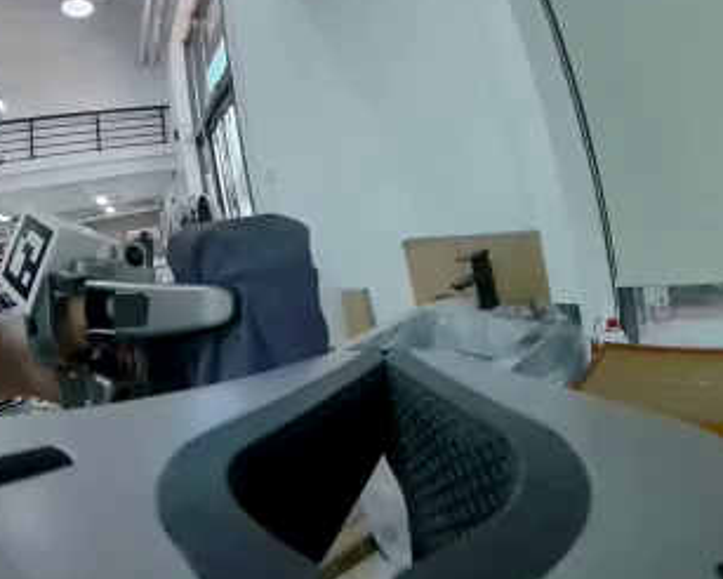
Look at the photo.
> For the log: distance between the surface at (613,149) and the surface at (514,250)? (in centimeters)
Estimated: 43.5 cm.
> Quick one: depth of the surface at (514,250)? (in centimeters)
It's 100.4 cm away.
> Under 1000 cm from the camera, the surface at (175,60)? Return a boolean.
True
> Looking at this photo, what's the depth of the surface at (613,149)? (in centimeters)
Close to 84.3 cm.
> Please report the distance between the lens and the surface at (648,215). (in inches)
Its depth is about 32.7 in.
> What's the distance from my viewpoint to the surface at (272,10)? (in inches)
About 73.2 in.
